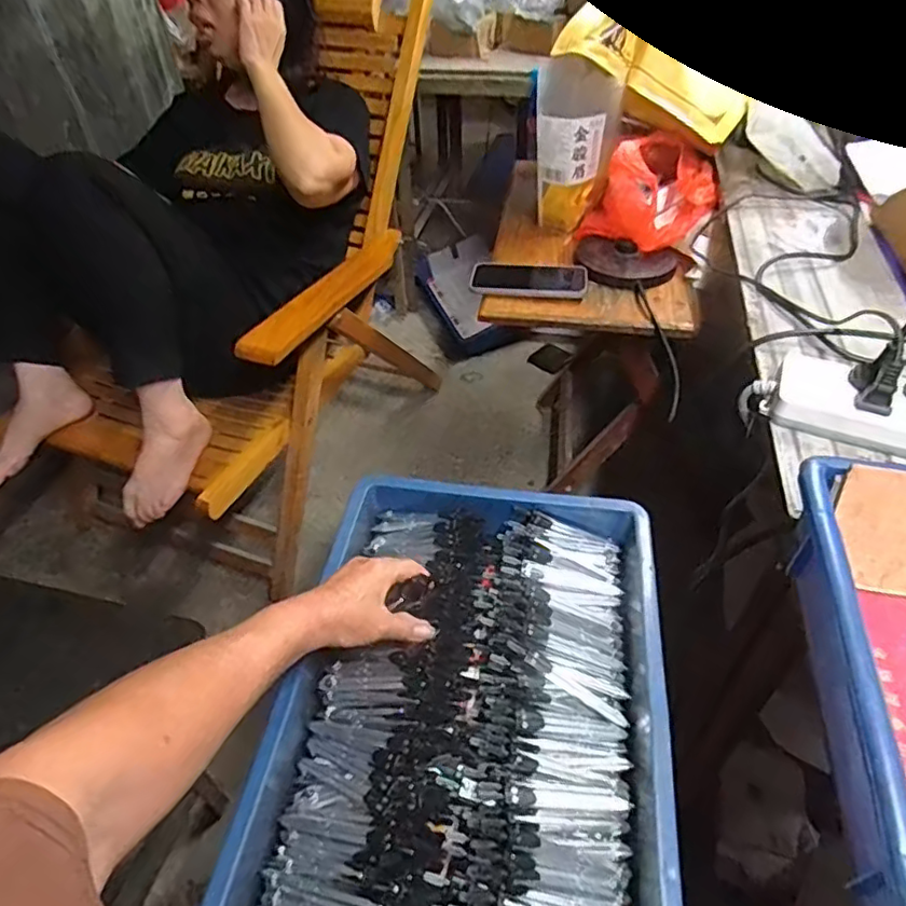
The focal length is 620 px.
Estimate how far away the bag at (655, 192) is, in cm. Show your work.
Endpoints: (585, 213), (712, 213)
Actual span ~ 18.8 cm
Span in pixels = 712 - 585 = 127 px
Distance from the camera = focal length * actual span / span in pixels = 620 * 18.8 / 127 = 91.8 cm
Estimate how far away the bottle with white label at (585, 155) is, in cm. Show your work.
Endpoints: (572, 55), (572, 232)
Actual span ~ 26.4 cm
Span in pixels = 232 - 55 = 177 px
Distance from the camera = focal length * actual span / span in pixels = 620 * 26.4 / 177 = 92.5 cm
